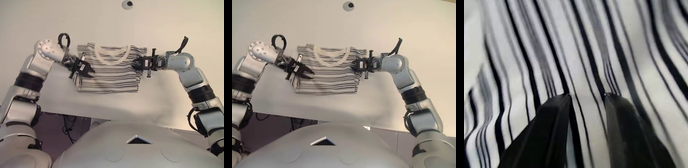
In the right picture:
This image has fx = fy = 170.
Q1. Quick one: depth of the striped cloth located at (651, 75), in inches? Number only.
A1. 3.6

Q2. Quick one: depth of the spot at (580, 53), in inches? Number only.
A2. 4.1

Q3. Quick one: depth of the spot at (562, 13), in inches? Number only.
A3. 4.2

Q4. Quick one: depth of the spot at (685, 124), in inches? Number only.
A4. 3.2

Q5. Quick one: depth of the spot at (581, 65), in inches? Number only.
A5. 4.1

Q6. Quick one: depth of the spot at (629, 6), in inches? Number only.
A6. 3.7

